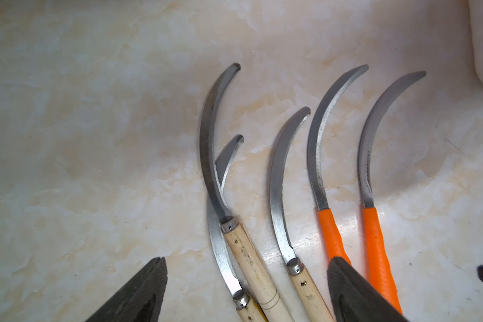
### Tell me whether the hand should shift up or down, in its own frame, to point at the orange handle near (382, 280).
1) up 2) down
2)

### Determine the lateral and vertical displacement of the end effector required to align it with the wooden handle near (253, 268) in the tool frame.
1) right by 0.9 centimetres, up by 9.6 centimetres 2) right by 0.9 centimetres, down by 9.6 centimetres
2)

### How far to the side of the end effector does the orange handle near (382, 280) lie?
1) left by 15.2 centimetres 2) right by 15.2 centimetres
2)

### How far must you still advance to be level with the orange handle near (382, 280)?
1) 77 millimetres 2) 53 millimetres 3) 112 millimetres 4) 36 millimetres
1)

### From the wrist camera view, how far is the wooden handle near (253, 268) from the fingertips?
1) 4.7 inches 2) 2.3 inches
1)

